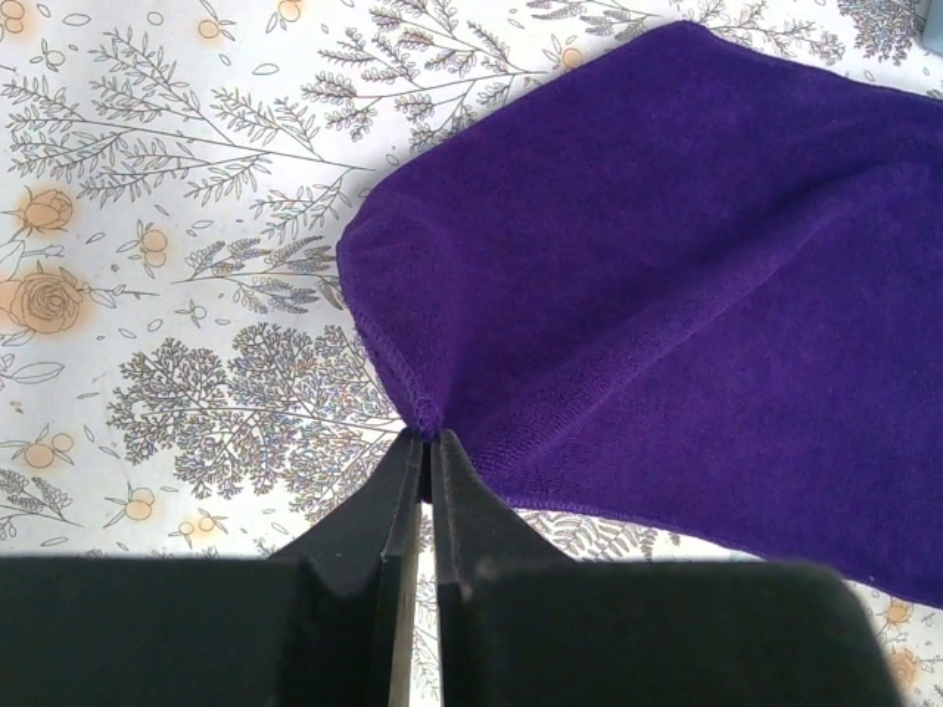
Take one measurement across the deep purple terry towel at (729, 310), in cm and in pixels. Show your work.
True size: about 24.8 cm
Endpoints: (677, 530), (789, 64)
Size in the image = sqrt((789 - 677)^2 + (530 - 64)^2) = 479 px
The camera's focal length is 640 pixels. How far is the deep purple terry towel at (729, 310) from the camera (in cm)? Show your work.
Distance = focal length * true size / size in the image = 640 * 24.8 / 479 = 33.1 cm
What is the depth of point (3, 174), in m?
0.265
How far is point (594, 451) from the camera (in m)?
0.303
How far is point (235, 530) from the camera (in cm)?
29.3
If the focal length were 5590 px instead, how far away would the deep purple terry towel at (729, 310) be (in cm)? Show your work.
Distance = focal length * true size / size in the image = 5590 * 24.8 / 479 = 289.4 cm
